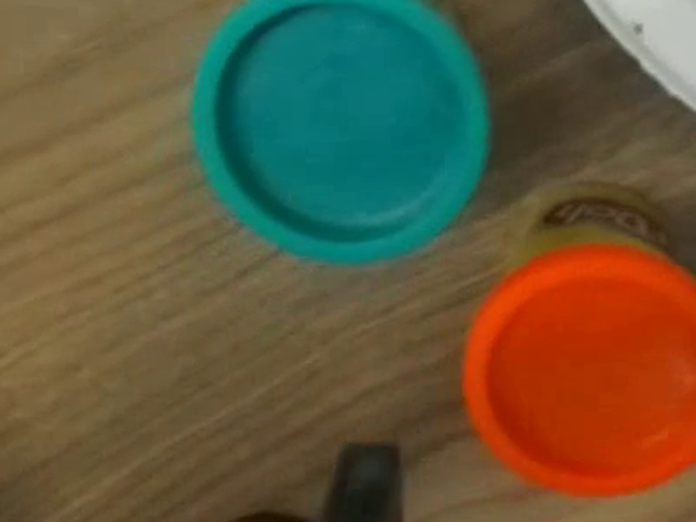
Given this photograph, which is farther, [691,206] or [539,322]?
[691,206]

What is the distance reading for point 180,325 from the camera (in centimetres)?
30.3

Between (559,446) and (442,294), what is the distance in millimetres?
60

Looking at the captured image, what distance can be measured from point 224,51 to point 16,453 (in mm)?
149

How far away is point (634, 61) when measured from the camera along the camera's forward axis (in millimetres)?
261

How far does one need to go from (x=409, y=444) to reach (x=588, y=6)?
11.4 cm

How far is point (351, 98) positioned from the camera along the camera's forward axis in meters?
0.22

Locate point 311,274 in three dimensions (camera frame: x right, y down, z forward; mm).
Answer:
(-8, 3, 292)

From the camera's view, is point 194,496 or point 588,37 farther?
point 194,496

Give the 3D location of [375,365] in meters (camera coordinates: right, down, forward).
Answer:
(0.007, 0.025, 0.300)

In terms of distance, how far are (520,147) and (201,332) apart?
8.7cm

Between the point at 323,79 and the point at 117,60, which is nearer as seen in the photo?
the point at 323,79

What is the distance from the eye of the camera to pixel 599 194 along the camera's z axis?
0.872 feet

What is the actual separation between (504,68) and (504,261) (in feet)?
0.14

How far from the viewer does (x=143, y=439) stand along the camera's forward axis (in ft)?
1.04

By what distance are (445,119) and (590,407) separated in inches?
2.43

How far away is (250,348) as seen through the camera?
0.994 ft

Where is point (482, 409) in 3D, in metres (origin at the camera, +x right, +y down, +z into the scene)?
(0.025, 0.028, 0.238)

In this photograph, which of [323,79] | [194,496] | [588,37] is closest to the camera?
[323,79]

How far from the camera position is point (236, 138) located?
227mm

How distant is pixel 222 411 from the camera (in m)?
0.31

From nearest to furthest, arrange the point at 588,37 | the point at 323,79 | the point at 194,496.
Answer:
1. the point at 323,79
2. the point at 588,37
3. the point at 194,496

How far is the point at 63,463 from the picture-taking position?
0.32 metres
